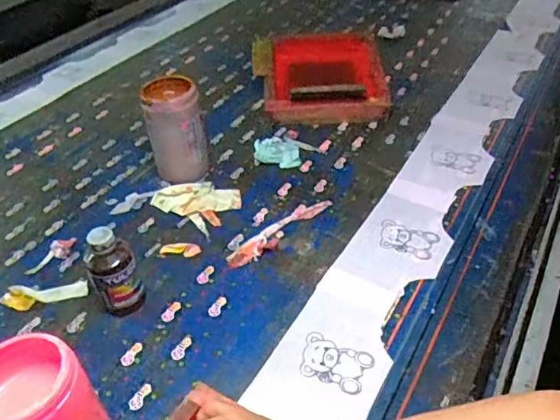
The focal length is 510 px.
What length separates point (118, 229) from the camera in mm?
820

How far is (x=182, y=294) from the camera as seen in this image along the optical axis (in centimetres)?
71.8

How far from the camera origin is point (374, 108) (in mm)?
1001

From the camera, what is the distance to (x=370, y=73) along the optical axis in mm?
1068

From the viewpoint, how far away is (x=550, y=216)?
865mm

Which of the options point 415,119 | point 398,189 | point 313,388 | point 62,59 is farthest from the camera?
point 62,59

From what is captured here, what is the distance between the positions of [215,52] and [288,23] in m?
0.24

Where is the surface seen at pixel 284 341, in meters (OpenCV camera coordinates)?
(0.005, 0.167, 0.649)

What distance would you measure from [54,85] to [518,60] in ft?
3.60

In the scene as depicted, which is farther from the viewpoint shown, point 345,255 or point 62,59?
point 62,59

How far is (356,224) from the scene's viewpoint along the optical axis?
0.81 meters

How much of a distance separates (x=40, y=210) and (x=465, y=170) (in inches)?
28.90

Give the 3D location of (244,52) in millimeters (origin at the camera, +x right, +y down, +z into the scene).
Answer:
(-89, -396, 1278)

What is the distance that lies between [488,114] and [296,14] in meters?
0.64

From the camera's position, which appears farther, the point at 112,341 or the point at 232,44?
the point at 232,44

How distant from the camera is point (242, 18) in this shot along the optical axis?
1.41 meters

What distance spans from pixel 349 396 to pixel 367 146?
1.662ft

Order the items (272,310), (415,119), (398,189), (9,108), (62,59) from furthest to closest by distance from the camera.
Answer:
(62,59) → (9,108) → (415,119) → (398,189) → (272,310)

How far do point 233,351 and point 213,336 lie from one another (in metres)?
0.04

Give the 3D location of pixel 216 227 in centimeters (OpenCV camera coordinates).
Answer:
(-10.0, 2.8, 80.4)

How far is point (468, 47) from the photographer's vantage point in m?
1.28

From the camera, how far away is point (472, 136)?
0.97 metres
